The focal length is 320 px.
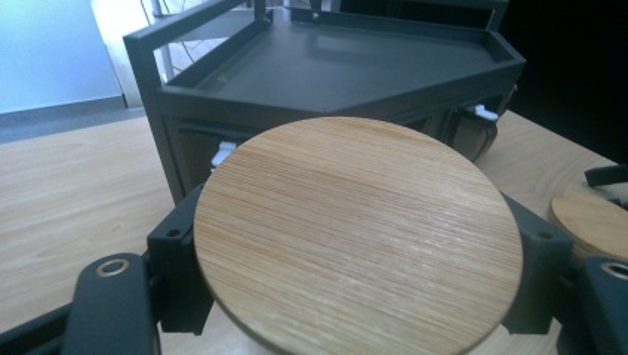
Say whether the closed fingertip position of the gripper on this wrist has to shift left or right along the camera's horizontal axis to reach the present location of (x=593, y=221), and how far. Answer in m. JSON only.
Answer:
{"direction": "right", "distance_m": 0.204}

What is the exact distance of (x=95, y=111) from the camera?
1.546 metres

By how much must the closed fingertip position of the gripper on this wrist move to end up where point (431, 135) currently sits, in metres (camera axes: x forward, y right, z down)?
(0.185, 0.100, -0.047)

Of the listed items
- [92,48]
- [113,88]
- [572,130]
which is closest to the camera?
[572,130]

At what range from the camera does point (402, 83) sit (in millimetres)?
310

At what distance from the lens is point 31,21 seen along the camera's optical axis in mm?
1267

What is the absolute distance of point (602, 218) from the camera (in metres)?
0.247

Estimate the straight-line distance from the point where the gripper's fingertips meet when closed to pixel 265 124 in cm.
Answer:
12.9

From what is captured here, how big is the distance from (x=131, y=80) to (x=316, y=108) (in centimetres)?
198.3

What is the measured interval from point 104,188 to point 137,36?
8.22 inches

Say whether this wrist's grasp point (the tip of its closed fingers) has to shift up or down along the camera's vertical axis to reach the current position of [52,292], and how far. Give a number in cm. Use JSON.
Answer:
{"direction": "down", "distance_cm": 8.5}

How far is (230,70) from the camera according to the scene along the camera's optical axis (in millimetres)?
311

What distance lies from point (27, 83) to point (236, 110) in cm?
166.9

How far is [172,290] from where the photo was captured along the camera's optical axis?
0.076 metres

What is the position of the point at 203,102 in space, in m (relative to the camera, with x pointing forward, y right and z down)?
(0.225, -0.077, -0.053)

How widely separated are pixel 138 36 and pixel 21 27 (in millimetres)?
1560

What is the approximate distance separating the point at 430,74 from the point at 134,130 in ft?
1.250

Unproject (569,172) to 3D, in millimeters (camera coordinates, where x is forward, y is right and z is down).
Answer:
(448, 359, -7)

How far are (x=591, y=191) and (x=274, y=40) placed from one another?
454 mm

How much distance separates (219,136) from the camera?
235 mm

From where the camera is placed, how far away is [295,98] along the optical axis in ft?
0.892

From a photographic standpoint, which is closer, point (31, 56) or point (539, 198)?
point (539, 198)

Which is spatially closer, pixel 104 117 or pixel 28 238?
pixel 28 238

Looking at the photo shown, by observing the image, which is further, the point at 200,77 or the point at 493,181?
the point at 493,181

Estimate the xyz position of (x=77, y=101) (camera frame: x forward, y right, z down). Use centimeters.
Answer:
(150.7, -111.7, -36.1)

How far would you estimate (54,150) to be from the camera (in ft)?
1.277

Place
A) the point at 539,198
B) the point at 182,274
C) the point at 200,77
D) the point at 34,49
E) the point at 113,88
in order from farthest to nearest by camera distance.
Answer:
the point at 113,88 > the point at 34,49 > the point at 539,198 > the point at 200,77 > the point at 182,274
